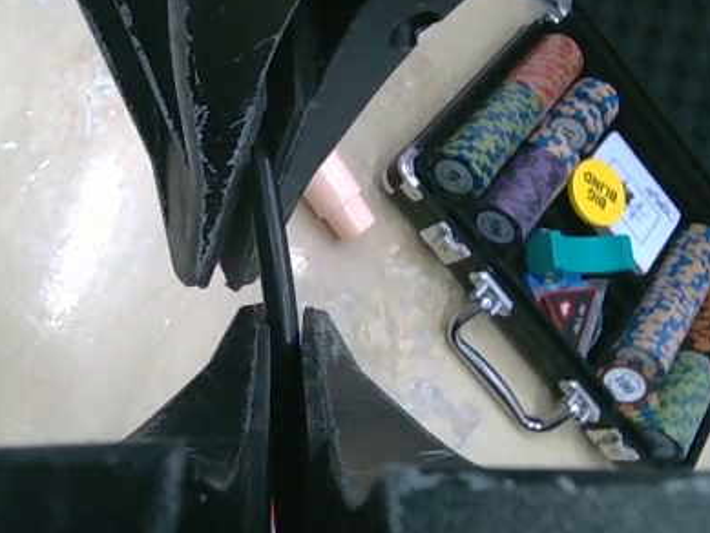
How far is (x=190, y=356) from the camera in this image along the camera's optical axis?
385 millimetres

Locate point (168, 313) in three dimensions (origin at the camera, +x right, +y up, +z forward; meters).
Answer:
(-0.101, -0.025, 0.384)

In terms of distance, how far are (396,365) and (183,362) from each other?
137 millimetres

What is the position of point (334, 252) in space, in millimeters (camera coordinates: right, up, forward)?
(-13, 9, 446)

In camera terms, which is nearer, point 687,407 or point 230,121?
point 230,121

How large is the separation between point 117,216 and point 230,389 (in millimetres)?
306

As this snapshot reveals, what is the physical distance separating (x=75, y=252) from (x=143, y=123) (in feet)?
0.77

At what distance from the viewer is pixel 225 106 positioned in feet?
0.38

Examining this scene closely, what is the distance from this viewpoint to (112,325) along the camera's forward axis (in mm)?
368

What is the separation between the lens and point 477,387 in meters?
0.48

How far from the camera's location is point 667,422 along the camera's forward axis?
50.1 cm

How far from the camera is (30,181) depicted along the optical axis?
0.36 m

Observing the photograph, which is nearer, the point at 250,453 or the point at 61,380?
the point at 250,453

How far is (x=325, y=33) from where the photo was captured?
0.11m

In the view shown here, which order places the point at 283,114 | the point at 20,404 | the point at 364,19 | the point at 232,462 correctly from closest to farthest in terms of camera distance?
1. the point at 232,462
2. the point at 364,19
3. the point at 283,114
4. the point at 20,404

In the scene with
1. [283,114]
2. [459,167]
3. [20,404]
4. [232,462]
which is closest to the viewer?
[232,462]

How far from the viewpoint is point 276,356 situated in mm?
119

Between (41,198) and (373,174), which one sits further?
(373,174)

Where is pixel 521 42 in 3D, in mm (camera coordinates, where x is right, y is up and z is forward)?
(120, 162, 525)

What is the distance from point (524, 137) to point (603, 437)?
8.15 inches

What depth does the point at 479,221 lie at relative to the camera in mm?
484

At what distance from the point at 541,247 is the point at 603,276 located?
0.216 feet

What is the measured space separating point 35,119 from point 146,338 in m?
0.13
